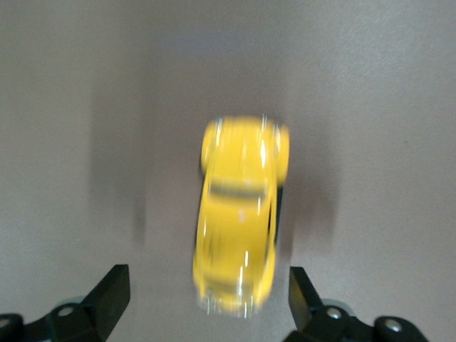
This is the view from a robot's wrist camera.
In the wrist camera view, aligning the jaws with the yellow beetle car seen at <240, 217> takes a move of 1.6 cm right and 4.2 cm up.
